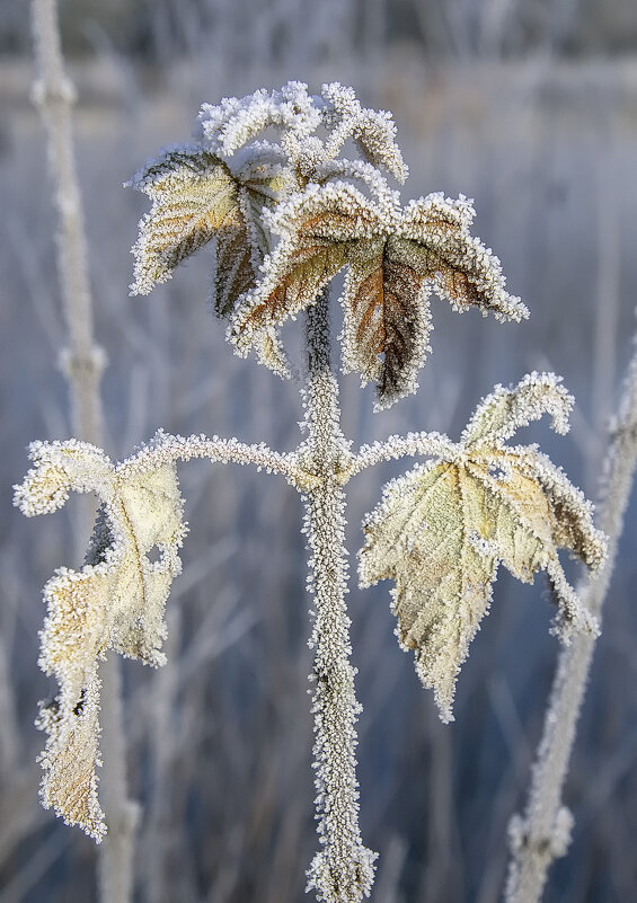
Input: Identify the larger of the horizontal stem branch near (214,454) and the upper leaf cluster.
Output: The upper leaf cluster
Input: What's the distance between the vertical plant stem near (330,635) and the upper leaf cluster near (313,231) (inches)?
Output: 2.6 inches
